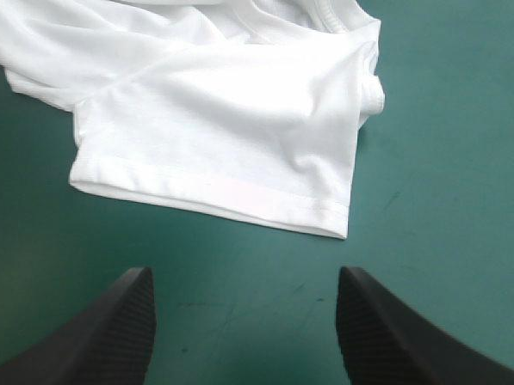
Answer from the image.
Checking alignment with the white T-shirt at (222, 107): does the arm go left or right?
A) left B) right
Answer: A
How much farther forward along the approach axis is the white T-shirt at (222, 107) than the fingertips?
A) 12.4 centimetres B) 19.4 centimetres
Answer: B
